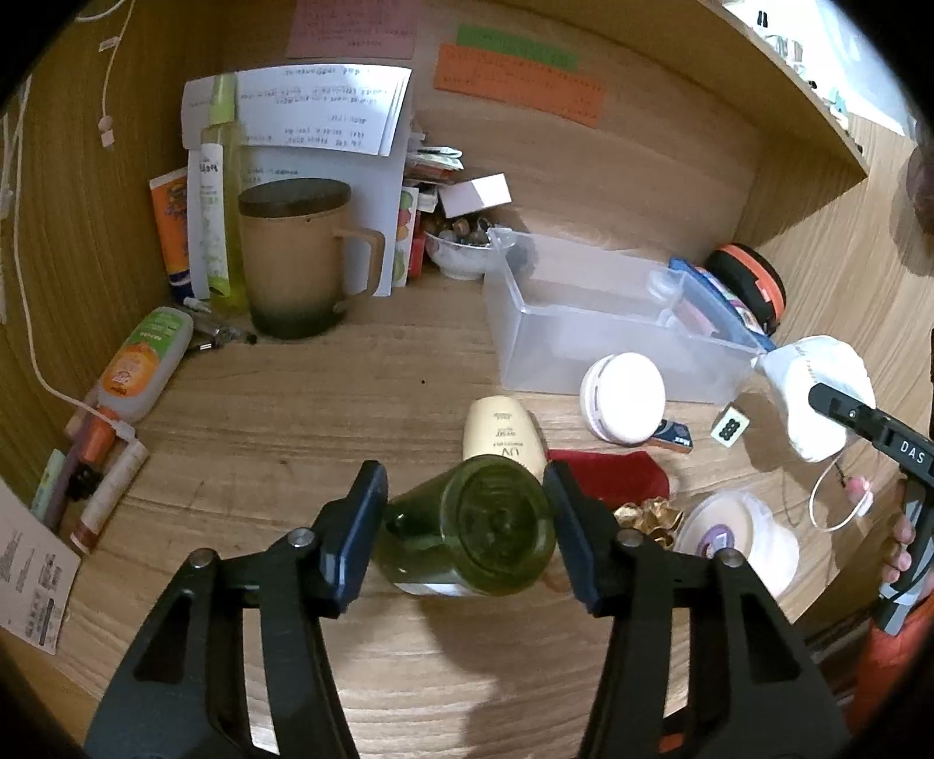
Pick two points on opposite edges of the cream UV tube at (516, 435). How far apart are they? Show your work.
Real size ~ 4.8 cm
Endpoints: (465, 422), (545, 443)
Size in the image = sqrt((545 - 465)**2 + (443 - 422)**2) = 83 px
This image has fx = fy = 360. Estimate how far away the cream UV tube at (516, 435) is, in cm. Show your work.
Depth = focal length * real size / size in the image = 360 * 4.8 / 83 = 20.8 cm
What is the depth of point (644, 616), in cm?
4.9
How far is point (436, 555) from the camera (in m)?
0.085
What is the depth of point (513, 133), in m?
0.354
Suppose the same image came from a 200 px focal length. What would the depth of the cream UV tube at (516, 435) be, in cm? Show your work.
Depth = focal length * real size / size in the image = 200 * 4.8 / 83 = 11.6 cm
